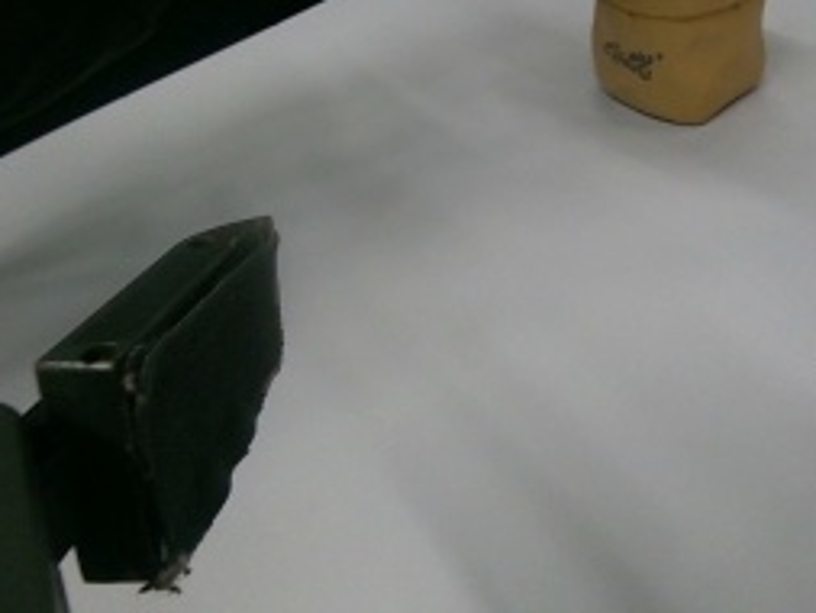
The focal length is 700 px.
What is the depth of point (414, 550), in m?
0.21
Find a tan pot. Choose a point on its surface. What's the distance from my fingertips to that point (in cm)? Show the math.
Where the fingertips would meet: pixel (544, 266), depth ≈ 11.2 cm
Tan pot: pixel (678, 37), depth ≈ 31.0 cm
Forward = object depth - fingertip depth = 31.0 - 11.2 = 19.8 cm
Right of the fingertips ≈ 7.5 cm
Down from the fingertips ≈ -9.0 cm
Total distance = √(forward² + right² + down²) = √(19.8² + 7.5² + (-9.0)²) = 23.0 cm
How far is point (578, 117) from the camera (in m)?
0.37
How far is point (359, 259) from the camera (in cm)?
32.1
